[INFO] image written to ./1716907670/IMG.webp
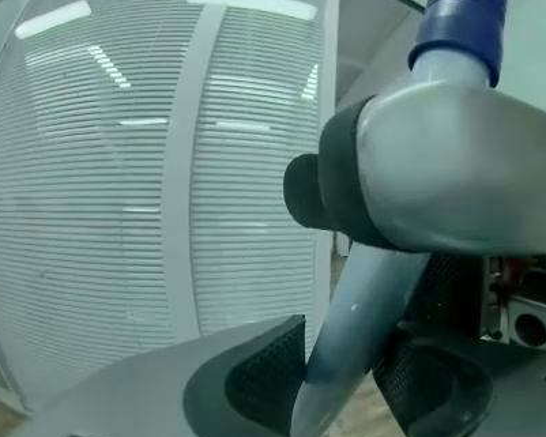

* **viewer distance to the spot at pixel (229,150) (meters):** 0.65
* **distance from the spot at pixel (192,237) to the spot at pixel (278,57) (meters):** 0.68
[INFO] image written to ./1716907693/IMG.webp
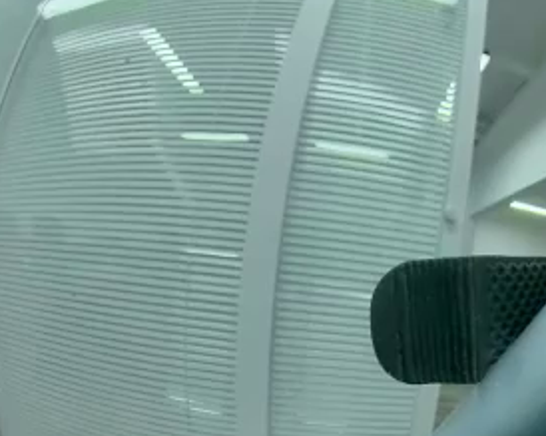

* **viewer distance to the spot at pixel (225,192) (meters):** 0.84
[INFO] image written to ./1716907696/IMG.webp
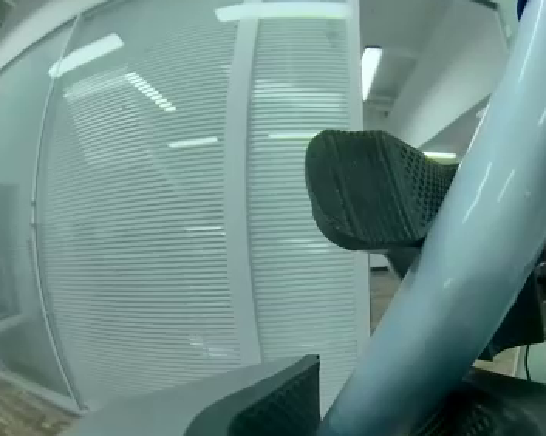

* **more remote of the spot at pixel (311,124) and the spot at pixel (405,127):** spot at pixel (405,127)
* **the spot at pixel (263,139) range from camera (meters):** 0.92
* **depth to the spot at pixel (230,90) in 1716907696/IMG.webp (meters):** 0.95
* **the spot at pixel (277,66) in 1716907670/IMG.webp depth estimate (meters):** 0.65
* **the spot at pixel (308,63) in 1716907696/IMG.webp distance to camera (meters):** 0.91
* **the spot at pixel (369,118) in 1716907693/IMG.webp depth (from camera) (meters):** 0.79
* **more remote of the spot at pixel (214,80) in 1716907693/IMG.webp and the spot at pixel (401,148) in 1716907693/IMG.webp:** spot at pixel (214,80) in 1716907693/IMG.webp
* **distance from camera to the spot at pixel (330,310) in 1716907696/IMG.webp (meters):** 0.86
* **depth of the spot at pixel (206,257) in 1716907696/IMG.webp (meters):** 0.94
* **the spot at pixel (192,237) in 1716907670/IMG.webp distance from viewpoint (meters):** 0.66
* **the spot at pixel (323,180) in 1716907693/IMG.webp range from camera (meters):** 0.79
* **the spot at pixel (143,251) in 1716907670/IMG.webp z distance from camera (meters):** 0.64
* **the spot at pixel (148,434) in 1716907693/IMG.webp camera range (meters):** 0.80
